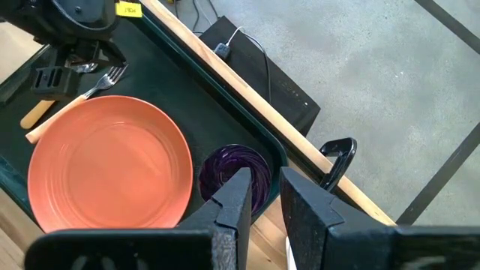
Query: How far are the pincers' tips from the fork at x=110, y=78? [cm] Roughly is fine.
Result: Approx. 41 cm.
